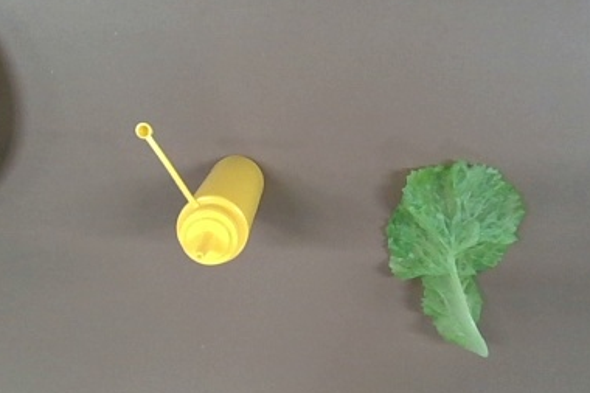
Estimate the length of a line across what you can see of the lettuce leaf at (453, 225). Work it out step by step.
Physical size ≈ 13.9 cm
Edge pixels: (430, 316), (470, 163)
Size in pixels = √((470 − 430)² + (316 − 163)²) = 158 px
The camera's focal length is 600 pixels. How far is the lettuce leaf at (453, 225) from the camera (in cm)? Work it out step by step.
Depth = focal length × physical size / size in pixels = 600 × 13.9 / 158 = 52.8 cm
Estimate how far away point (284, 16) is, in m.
0.485
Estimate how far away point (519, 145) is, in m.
0.512
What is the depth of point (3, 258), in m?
0.558
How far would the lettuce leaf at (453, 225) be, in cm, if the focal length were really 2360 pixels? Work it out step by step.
Depth = focal length × physical size / size in pixels = 2360 × 13.9 / 158 = 207.6 cm
